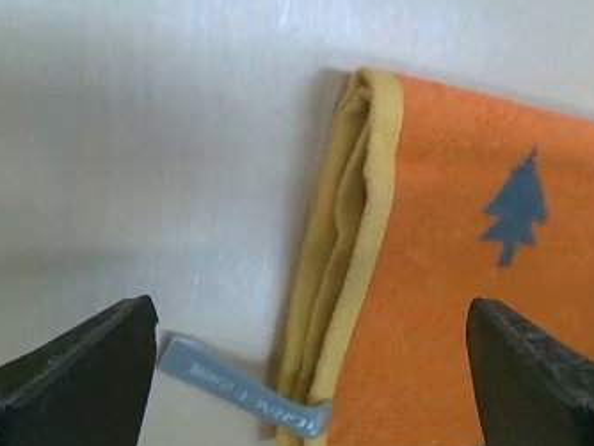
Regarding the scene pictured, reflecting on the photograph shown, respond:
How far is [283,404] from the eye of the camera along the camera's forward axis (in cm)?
22.1

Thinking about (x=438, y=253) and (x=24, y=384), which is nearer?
(x=24, y=384)

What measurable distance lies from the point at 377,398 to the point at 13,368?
148 millimetres

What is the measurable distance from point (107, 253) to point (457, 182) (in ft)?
0.351

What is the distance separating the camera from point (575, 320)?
0.261m

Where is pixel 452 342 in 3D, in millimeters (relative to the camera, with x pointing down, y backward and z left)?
(41, -237, -54)

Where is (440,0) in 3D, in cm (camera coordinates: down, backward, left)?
(-7.1, -22.1, -4.6)

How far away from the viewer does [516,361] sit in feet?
0.384

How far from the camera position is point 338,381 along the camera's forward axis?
0.725 feet

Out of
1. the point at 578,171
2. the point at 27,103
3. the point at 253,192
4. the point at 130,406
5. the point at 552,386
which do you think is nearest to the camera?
the point at 552,386

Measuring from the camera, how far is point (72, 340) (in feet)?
0.391

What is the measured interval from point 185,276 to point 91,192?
0.119 feet

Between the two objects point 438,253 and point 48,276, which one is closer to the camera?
point 48,276

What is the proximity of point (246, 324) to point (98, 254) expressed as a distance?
0.165 feet

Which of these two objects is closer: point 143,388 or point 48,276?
point 143,388

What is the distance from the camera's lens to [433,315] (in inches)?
9.04

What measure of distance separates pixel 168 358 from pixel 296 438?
0.052m

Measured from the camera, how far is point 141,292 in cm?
20.1

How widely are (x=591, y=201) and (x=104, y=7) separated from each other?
176 mm

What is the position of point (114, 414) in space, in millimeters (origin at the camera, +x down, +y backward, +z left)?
(36, -133, 34)

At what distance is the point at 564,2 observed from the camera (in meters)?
0.242

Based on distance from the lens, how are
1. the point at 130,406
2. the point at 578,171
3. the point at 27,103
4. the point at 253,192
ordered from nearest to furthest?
the point at 130,406 → the point at 27,103 → the point at 253,192 → the point at 578,171

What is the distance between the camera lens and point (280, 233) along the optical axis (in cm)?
21.5
